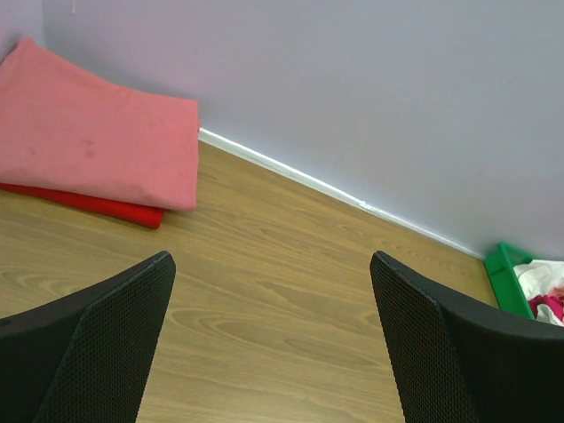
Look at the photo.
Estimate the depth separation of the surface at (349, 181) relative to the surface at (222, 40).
18.5 centimetres
